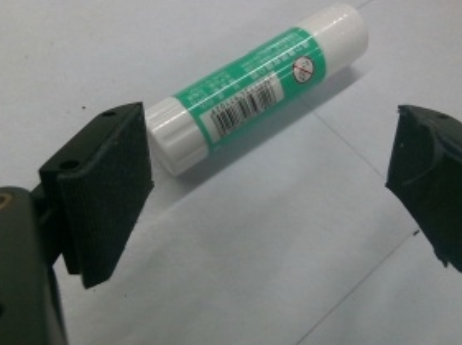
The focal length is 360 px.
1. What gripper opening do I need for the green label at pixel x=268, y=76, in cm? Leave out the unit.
2.1
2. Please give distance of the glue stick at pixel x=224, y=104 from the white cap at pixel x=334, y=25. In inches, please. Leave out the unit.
2.3
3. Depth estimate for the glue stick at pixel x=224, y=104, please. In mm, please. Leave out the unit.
123
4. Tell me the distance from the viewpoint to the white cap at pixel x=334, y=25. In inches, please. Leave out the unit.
5.6
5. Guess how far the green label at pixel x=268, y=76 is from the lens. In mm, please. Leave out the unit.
129
